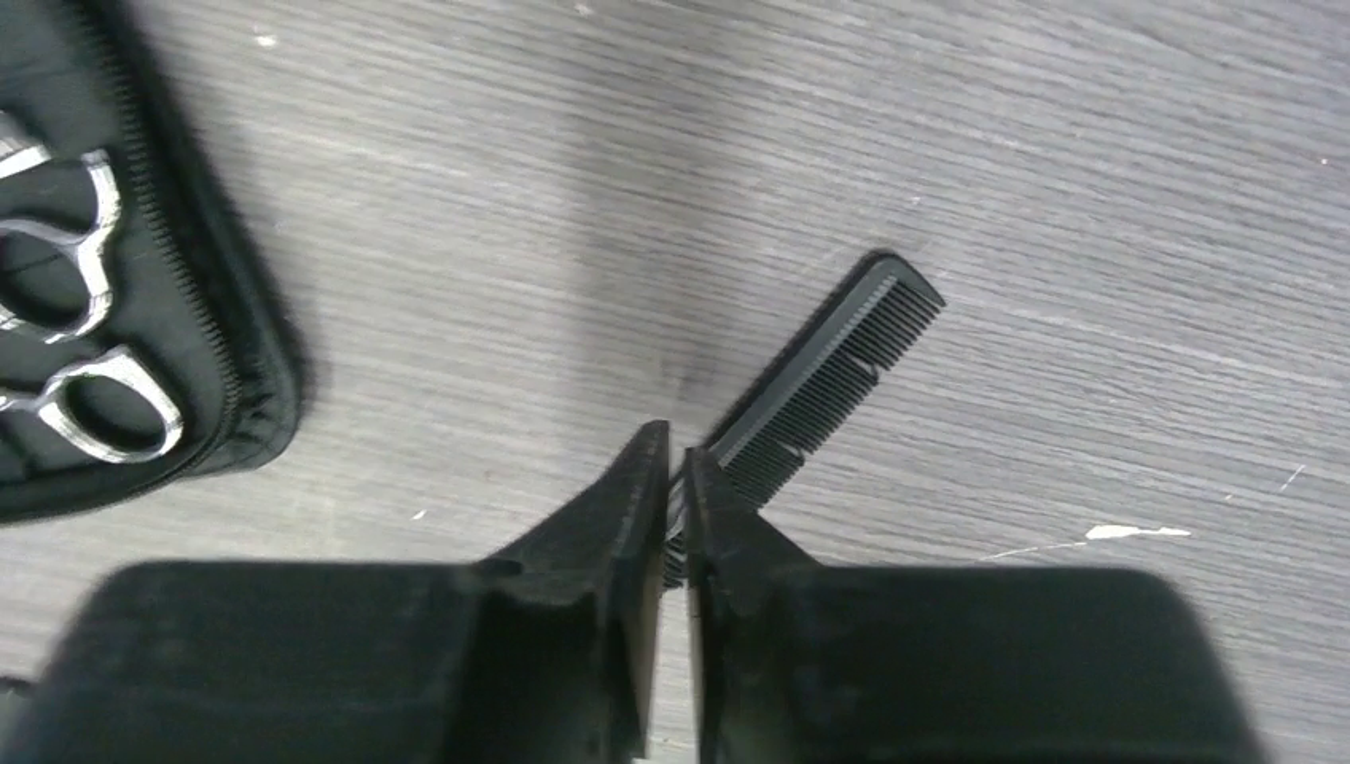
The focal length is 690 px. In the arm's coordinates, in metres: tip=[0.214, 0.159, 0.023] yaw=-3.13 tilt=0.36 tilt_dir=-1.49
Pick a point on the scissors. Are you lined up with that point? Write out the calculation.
Scissors: at (81, 245)
Going straight down, the gripper lands at: (666, 437)
Offset right in the picture: about -0.111 m
Offset up in the picture: about 0.046 m
Picture right, in the arm's axes = (cos(yaw), sin(yaw)) = (cos(-3.13), sin(-3.13)) = (-1.000, -0.012)
Picture up, in the arm's axes = (-sin(yaw), cos(yaw)) = (0.012, -1.000)
Move = offset right * picture right + offset up * picture up = -0.111 * (-1.000, -0.012) + 0.046 * (0.012, -1.000) = (0.112, -0.045) m
New position = tip + move = (0.214, 0.159) + (0.112, -0.045) = (0.326, 0.114) m
Distance to move = sqrt(0.112^2 + (-0.045)^2) = 0.121 m
Lined up (within 0.02 m)? 0.121 >= 0.02, so no
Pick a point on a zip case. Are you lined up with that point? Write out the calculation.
Zip case: at (147, 349)
Going straight down, the gripper lands at: (666, 437)
Offset right in the picture: about -0.111 m
Offset up in the picture: about 0.022 m
Picture right, in the arm's axes = (cos(yaw), sin(yaw)) = (cos(-3.13), sin(-3.13)) = (-1.000, -0.012)
Picture up, in the arm's axes = (-sin(yaw), cos(yaw)) = (0.012, -1.000)
Move = offset right * picture right + offset up * picture up = -0.111 * (-1.000, -0.012) + 0.022 * (0.012, -1.000) = (0.111, -0.021) m
New position = tip + move = (0.214, 0.159) + (0.111, -0.021) = (0.325, 0.138) m
Distance to move = sqrt(0.111^2 + (-0.021)^2) = 0.113 m
Lined up (within 0.02 m)? 0.113 >= 0.02, so no
